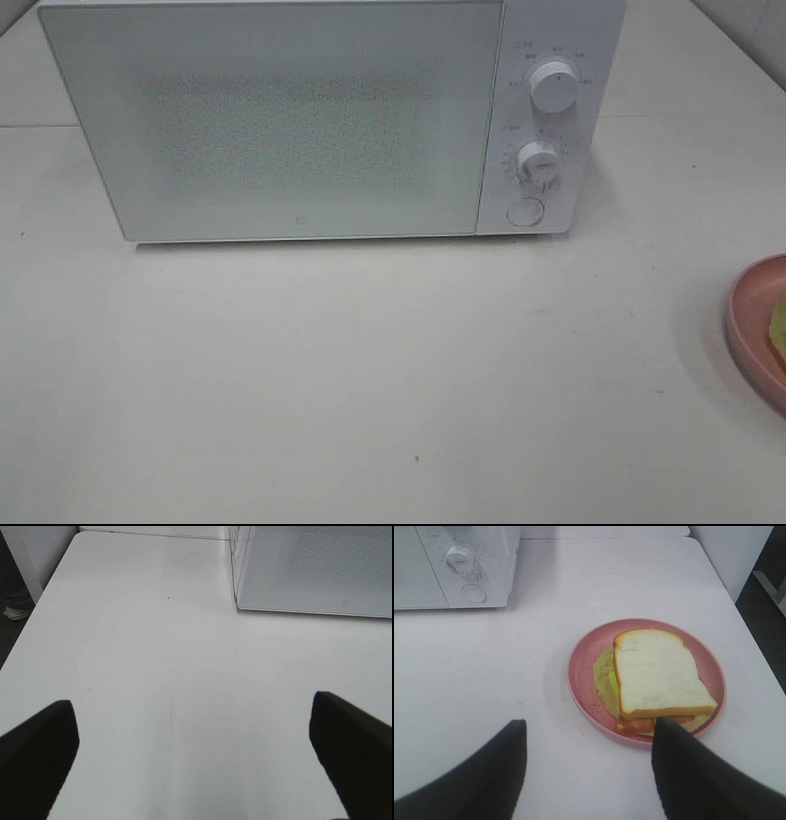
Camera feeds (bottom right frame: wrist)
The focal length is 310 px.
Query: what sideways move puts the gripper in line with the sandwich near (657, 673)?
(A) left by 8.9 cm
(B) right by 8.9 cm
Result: B
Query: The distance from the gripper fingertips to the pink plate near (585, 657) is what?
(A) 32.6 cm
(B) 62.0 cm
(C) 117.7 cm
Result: A
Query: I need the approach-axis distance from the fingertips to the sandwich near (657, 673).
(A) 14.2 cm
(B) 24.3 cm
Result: B
